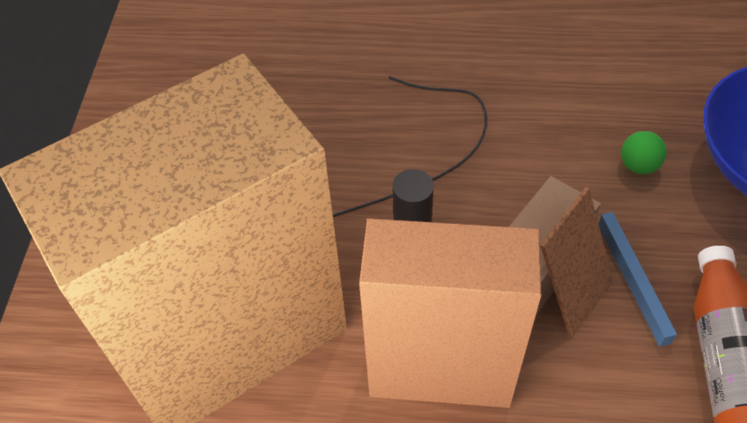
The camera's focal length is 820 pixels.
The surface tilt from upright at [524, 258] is 90 degrees.
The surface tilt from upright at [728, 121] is 44 degrees.
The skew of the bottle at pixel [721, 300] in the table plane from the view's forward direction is 6 degrees.
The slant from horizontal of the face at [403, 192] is 0 degrees.
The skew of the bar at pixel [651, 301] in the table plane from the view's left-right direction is 76 degrees.
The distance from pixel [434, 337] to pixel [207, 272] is 170 mm.
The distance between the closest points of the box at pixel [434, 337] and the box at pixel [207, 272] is 28 mm.
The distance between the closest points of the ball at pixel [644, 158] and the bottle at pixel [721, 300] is 103 mm.
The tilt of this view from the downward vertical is 35 degrees.
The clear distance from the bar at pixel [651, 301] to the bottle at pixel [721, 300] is 18 mm.
